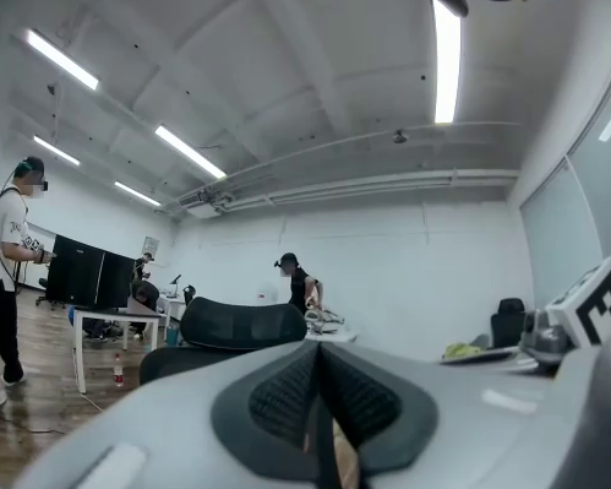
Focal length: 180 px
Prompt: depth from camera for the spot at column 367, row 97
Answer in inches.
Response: 85.1 in

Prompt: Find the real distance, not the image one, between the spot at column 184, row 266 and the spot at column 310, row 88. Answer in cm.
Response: 498.8 cm

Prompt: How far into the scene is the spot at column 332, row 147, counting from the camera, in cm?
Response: 284.8 cm

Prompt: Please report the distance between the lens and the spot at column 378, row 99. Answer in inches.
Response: 85.1 in

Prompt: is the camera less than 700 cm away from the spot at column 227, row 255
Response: Yes

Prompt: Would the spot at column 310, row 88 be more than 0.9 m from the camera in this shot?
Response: Yes

